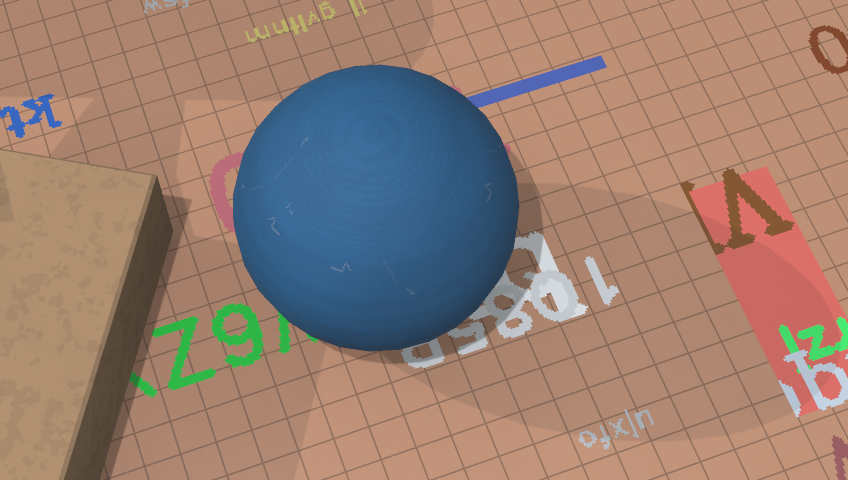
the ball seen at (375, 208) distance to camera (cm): 32.5
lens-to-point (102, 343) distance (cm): 34.4
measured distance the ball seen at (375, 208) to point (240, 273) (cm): 6.7
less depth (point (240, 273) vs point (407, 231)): point (407, 231)
